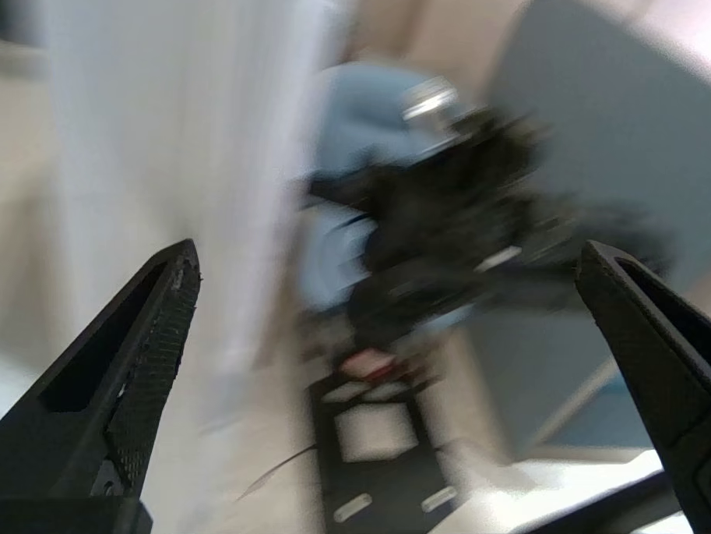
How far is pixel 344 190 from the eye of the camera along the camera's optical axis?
0.453m

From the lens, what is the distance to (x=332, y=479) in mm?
499

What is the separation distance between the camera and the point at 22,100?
632 mm

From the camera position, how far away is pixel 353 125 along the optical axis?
1503mm

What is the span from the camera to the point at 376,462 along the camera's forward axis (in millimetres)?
521

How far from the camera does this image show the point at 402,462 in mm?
529

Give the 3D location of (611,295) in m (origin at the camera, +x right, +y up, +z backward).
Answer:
(0.058, -0.006, -0.114)

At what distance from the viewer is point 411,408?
57.7 cm

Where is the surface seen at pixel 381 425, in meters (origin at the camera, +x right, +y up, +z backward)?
(0.028, -0.172, -0.552)

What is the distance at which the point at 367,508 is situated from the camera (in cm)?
48.4

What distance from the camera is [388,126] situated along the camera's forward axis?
1.505m
